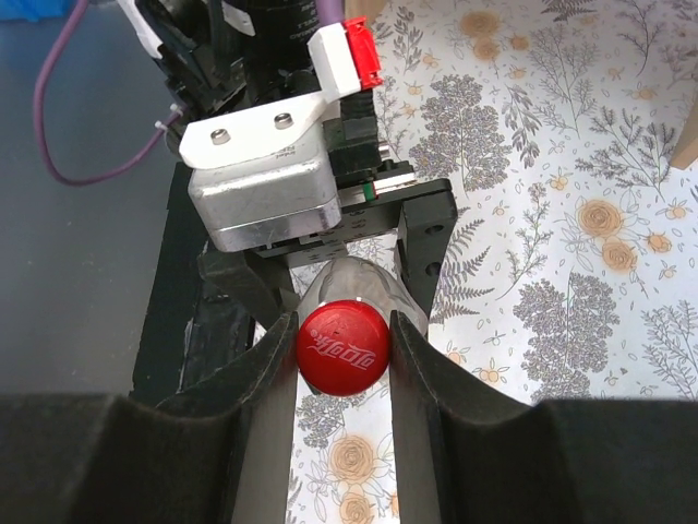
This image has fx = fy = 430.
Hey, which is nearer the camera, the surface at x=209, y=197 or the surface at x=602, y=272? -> Closer: the surface at x=209, y=197
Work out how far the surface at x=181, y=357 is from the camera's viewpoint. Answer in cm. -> Looks like 43.6 cm.
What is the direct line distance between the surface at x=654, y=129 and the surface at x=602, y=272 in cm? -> That's roughly 17.0 cm.
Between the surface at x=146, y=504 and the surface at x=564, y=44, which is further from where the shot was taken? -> The surface at x=564, y=44 is the more distant one.
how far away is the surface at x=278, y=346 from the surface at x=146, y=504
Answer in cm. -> The distance is about 6.4 cm.
